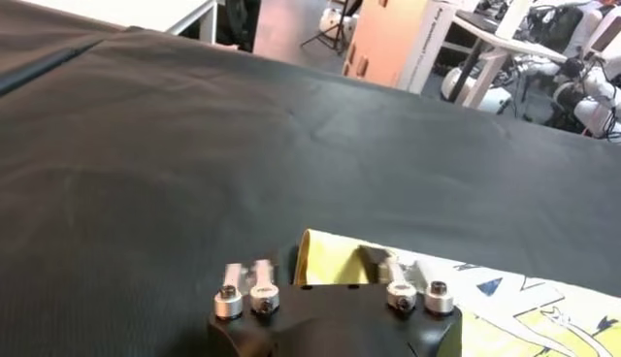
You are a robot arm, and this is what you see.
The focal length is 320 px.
Q: Looking at this photo, what's the depth of the spot at [555, 134]? Report lengths in centimeters. Leave out the unit.
A: 56.7
Q: checking depth order, the spot at [341, 158] or the spot at [168, 156] nearer the camera?
A: spot at [168, 156]
Q: Not the pixel distance, the real one: how far is the spot at [161, 198] from the spot at [555, 134]? Report lengths in centimeters. Leave out the unit.
A: 64.9
Q: Is the spot at [161, 198] set back farther from the camera than the spot at [23, 280]? (yes/no)
A: yes
Q: Which is the more faraway one, the spot at [194, 341] or the spot at [603, 328]?
A: spot at [603, 328]
